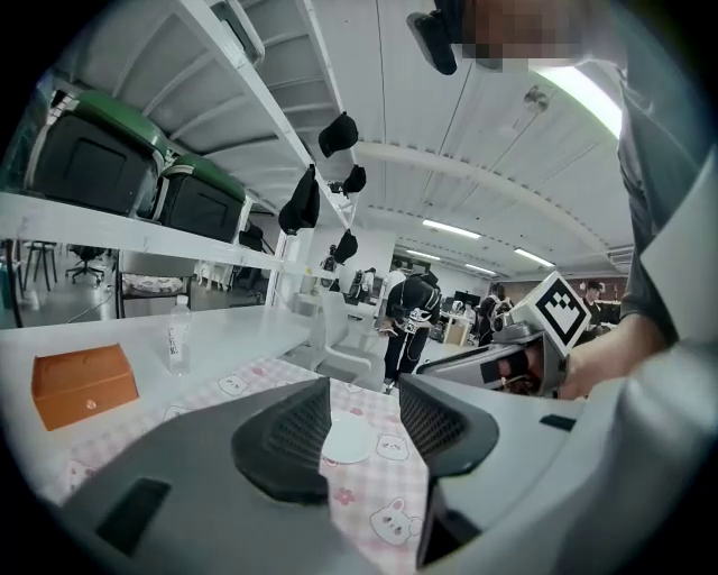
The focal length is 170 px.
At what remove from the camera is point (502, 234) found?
3009 mm

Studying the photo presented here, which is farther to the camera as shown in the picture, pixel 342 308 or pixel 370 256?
pixel 370 256

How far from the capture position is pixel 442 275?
14.717 feet

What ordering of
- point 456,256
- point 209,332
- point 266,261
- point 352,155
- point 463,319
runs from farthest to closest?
point 456,256 → point 463,319 → point 352,155 → point 209,332 → point 266,261

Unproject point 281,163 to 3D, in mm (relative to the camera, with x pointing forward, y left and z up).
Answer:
(574, 338, 535)

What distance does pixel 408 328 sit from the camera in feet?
4.598

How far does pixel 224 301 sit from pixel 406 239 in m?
4.461

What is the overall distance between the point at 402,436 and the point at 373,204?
4.141 m

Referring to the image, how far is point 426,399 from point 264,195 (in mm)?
1363

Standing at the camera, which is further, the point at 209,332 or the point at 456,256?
the point at 456,256

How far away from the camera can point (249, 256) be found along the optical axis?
0.432 meters

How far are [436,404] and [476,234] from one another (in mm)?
3711

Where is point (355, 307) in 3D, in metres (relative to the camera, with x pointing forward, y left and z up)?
(1.750, 0.064, -0.177)

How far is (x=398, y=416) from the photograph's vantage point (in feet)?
1.423

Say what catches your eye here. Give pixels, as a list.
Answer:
- clear bottle (177, 335)

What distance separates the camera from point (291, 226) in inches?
21.90

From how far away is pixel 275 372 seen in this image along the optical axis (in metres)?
0.506

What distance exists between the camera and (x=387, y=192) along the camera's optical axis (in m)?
3.024
